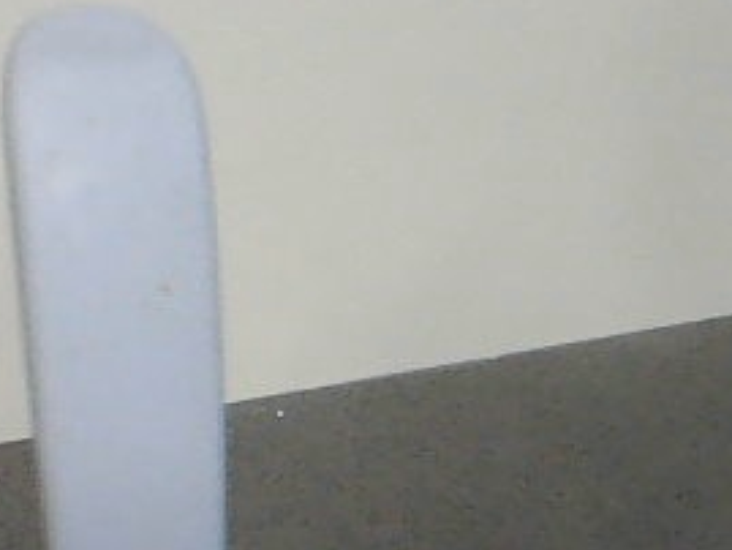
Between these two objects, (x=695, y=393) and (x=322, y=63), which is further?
(x=695, y=393)

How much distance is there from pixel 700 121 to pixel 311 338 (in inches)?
8.93

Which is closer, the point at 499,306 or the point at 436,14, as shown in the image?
the point at 436,14

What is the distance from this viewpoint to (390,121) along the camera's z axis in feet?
2.247

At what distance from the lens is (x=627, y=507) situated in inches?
25.21

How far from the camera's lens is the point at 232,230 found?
0.680m

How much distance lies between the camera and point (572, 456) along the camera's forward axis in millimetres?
677

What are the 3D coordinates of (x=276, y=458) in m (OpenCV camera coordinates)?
(-0.045, 0.093, 0.680)

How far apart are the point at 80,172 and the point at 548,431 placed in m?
0.624

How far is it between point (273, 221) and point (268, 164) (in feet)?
0.103

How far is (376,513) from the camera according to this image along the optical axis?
2.096 ft

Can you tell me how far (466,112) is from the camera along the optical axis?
0.695 metres

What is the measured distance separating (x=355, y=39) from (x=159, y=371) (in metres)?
0.586

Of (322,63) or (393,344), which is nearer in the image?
(322,63)

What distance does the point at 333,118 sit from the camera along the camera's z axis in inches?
26.58

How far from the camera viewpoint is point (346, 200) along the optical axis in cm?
69.6

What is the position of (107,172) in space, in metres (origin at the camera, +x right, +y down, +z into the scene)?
(-0.017, -0.007, 0.086)
